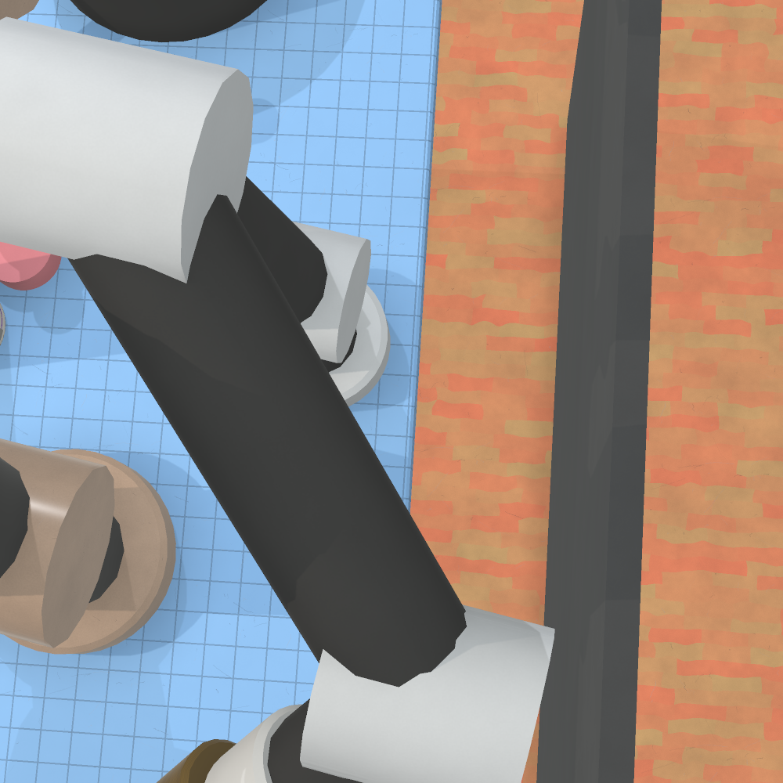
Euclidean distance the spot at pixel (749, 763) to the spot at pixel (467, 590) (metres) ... 0.41
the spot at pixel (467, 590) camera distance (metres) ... 1.91
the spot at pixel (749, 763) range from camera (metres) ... 1.85
